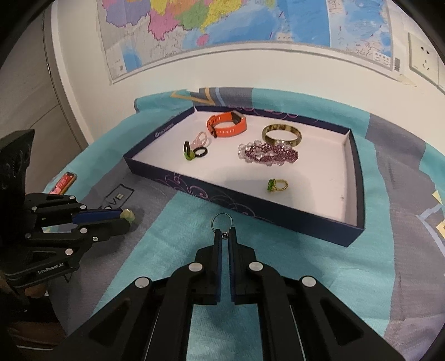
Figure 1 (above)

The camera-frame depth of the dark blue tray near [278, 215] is 13.4 cm.
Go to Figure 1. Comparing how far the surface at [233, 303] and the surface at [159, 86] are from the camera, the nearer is the surface at [233, 303].
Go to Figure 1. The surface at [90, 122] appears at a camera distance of 87.3 cm.
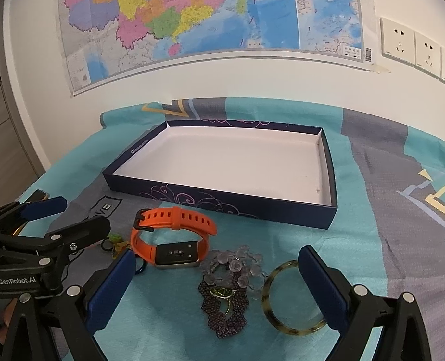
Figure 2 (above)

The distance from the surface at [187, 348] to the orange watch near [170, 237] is 11.0 cm.
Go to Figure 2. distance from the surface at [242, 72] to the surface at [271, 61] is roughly 6.6 cm
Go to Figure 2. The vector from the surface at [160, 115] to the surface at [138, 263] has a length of 41.4 cm.
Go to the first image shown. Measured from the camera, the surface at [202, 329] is 9.5 cm away.
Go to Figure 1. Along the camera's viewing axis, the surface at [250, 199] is 13.8 cm out.
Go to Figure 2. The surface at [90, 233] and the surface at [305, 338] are 16.8 cm apart.
